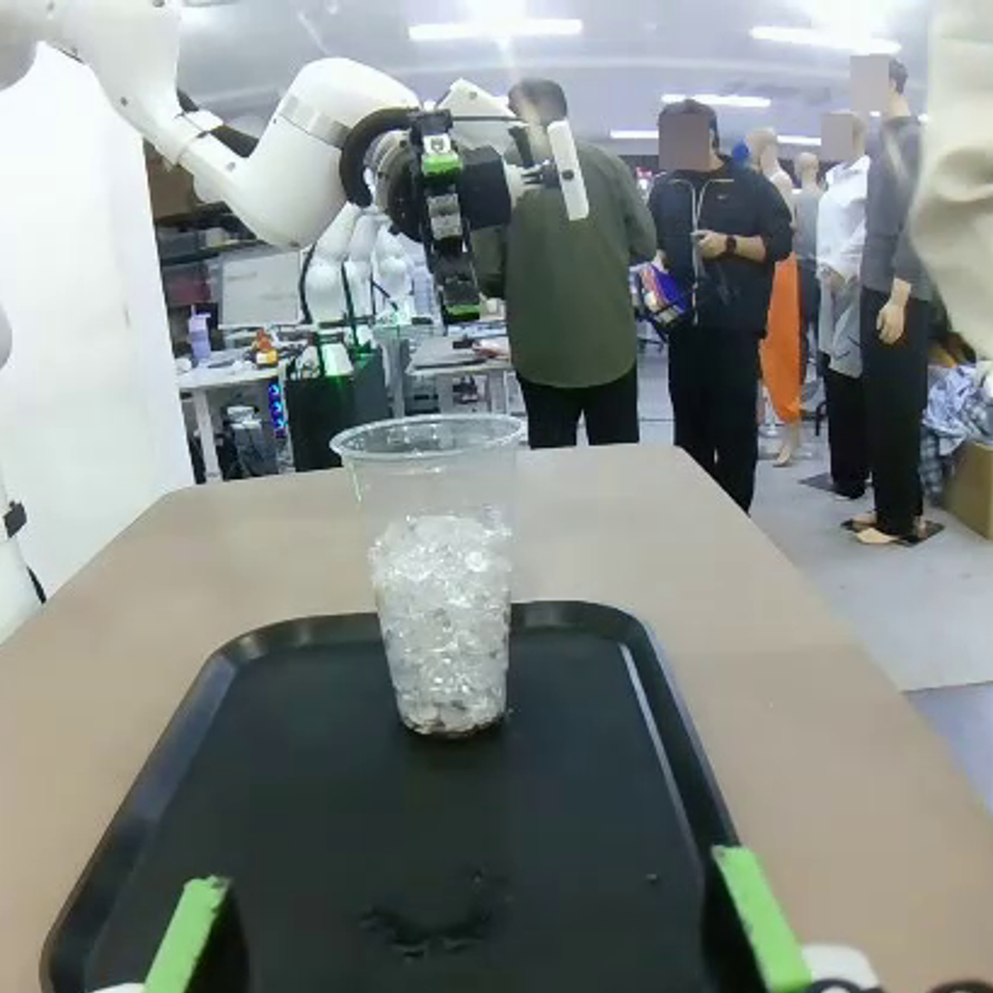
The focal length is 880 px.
Prompt: Hey, can you tell me if the ice is narrower than 100 mm?
Response: yes

Prompt: For the black rectangular tray at (478, 902) to reach the ice, which vertical direction in the image does it need to move?
Response: up

